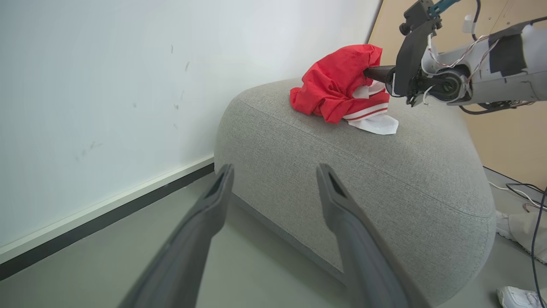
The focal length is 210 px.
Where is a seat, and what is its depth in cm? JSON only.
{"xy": [376, 170], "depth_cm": 32.8}
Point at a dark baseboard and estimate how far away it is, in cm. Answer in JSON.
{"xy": [108, 216], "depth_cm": 46.9}
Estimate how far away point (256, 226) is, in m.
0.572
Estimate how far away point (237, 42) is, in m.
0.546
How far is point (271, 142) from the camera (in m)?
0.398
